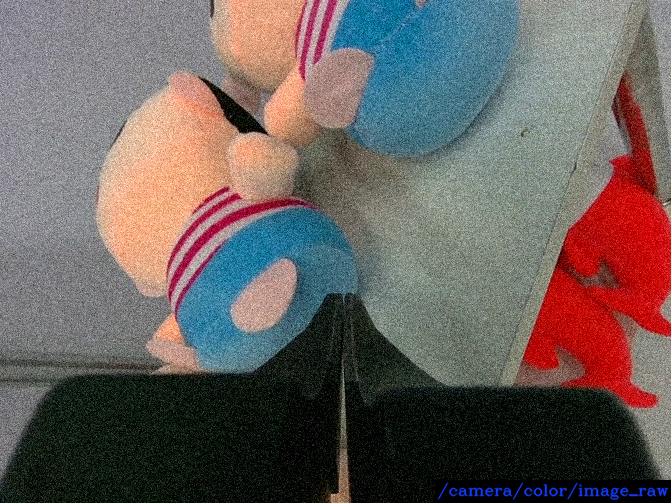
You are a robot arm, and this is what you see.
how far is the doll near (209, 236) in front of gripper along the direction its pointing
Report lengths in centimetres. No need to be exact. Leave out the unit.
3
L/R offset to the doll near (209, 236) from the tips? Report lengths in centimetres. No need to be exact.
left: 6
